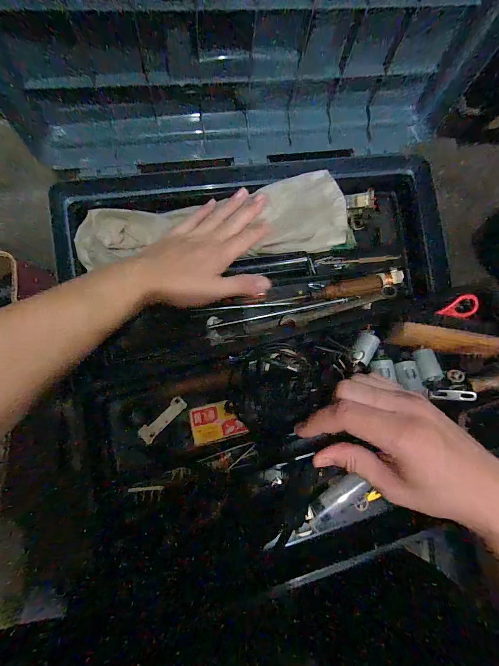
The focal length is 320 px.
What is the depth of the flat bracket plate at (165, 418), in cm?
31.0
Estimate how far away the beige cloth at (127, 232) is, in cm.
37.9
